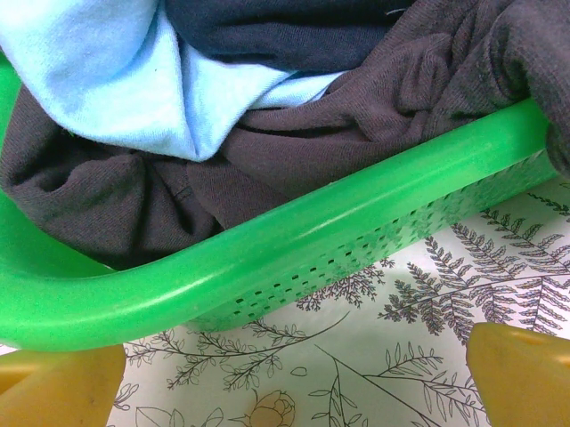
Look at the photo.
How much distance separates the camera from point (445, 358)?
It's about 14.4 cm away.

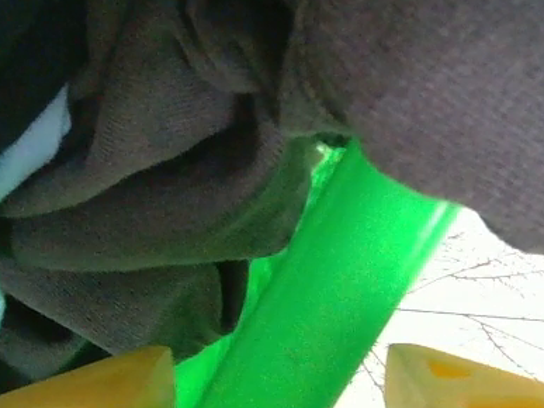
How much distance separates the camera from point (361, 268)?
It's about 7.0 cm away.

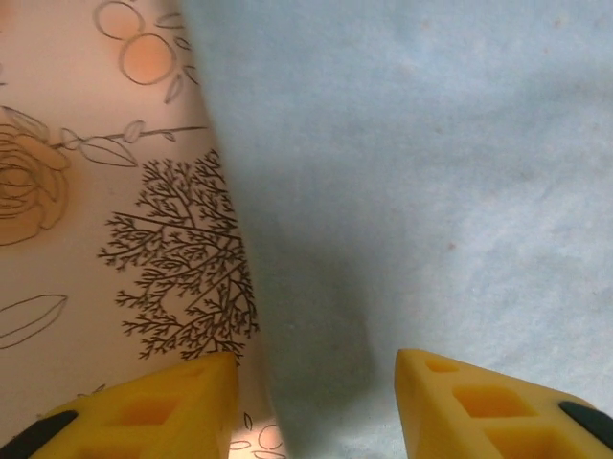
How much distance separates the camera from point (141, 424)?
It's about 7.0 cm away.

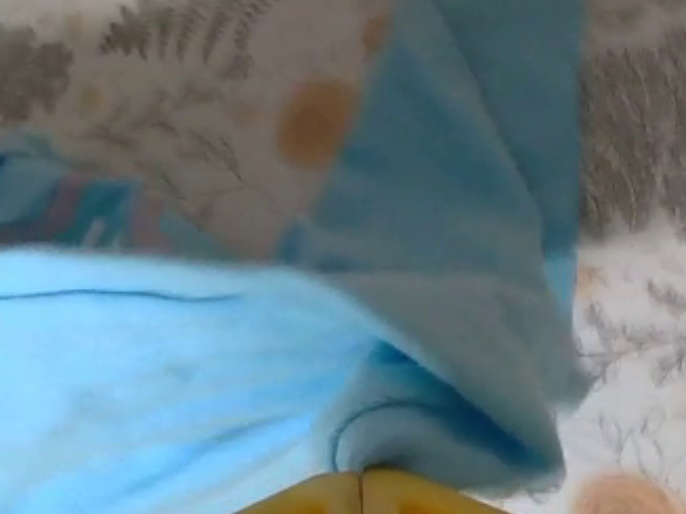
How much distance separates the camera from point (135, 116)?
It's about 44.8 cm away.

